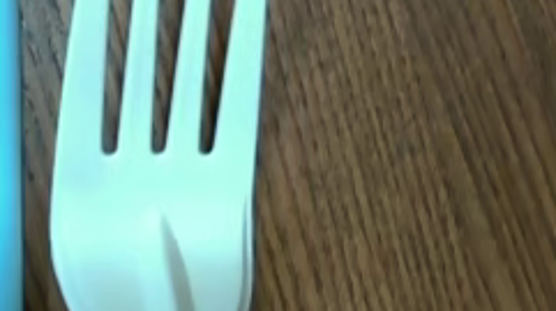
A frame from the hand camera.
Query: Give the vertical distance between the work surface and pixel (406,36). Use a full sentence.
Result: Measured up from the work surface, pixel (406,36) is at 0 mm.
